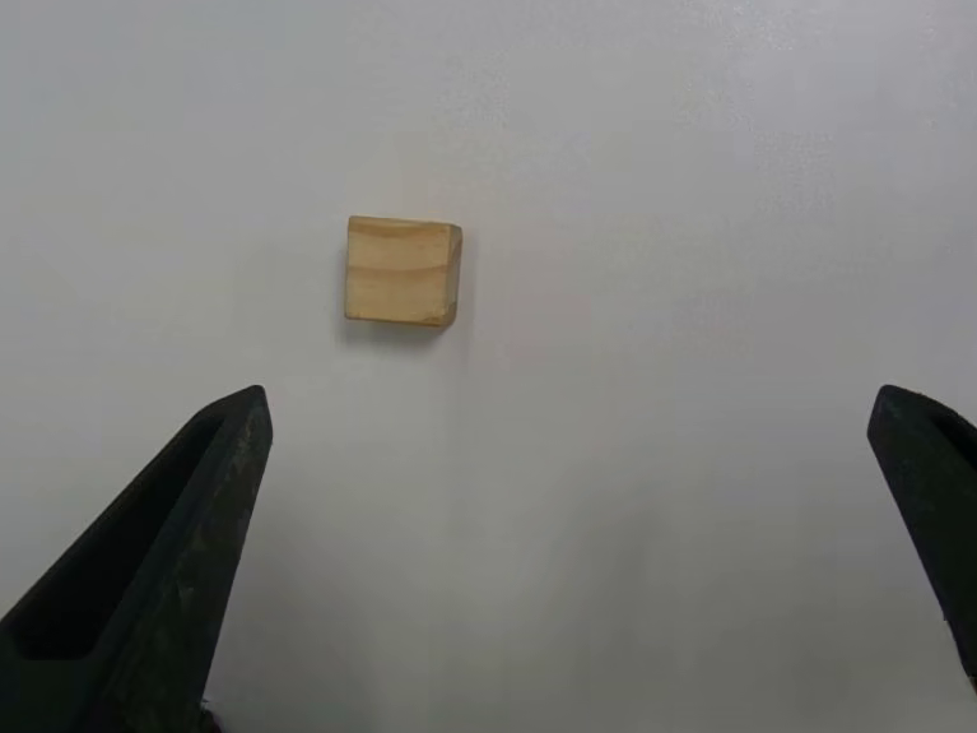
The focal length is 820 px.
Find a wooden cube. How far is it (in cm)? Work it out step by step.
Position in the image: (399, 250)
Opposite edges: (346, 267), (458, 276)
Size in the image = sqrt((458 - 346)^2 + (276 - 267)^2) = 112 px
Physical size: about 2.7 cm
Depth = focal length * physical size / size in the image = 820 * 2.7 / 112 = 19.8 cm
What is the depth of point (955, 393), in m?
0.223
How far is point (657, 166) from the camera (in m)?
0.215
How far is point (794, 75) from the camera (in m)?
0.209
